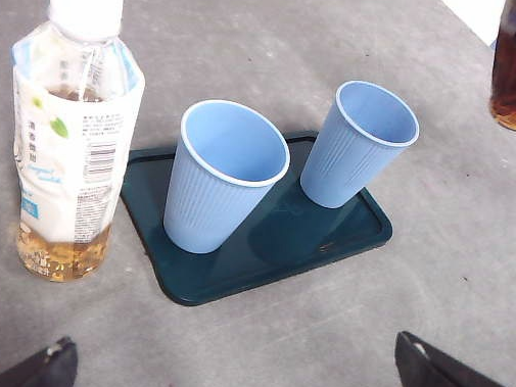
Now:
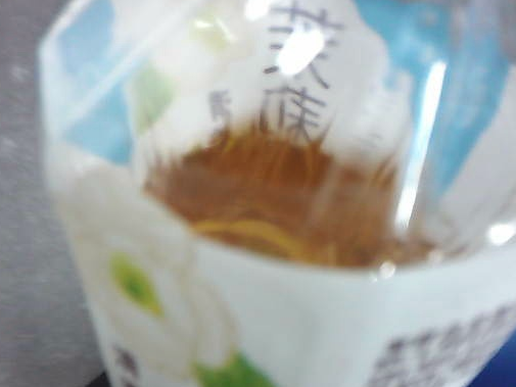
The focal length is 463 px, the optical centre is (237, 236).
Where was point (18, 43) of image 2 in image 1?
out of view
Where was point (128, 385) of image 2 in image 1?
on the gripper
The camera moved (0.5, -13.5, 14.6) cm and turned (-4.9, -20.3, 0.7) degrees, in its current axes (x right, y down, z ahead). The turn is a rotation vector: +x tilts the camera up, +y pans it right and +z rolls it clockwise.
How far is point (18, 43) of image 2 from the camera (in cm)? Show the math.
In image 1: out of view, so can't triangulate
Depth ≈ 38.2 cm
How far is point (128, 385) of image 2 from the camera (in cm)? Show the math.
In image 1: it moves with the camera, so can't triangulate
Depth ≈ 9.4 cm
